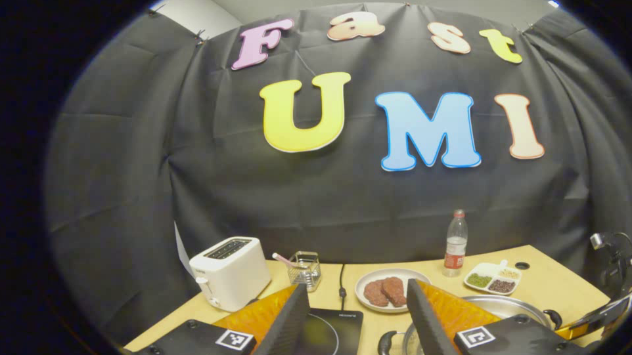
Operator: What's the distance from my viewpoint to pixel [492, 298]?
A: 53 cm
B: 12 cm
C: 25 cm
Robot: C
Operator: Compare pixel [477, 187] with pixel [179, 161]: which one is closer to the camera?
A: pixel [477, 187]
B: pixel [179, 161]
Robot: A
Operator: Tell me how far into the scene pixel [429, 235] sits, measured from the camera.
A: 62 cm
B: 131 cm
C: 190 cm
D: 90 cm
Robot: A
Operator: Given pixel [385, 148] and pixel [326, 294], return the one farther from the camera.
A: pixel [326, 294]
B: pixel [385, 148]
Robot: B
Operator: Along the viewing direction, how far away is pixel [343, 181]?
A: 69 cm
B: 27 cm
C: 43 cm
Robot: A
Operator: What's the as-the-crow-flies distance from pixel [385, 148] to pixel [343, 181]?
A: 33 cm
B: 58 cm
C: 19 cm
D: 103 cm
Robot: C
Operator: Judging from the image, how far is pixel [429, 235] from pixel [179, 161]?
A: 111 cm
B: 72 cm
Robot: A
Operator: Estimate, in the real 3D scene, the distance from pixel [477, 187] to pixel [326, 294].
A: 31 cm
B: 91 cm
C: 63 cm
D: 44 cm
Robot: C
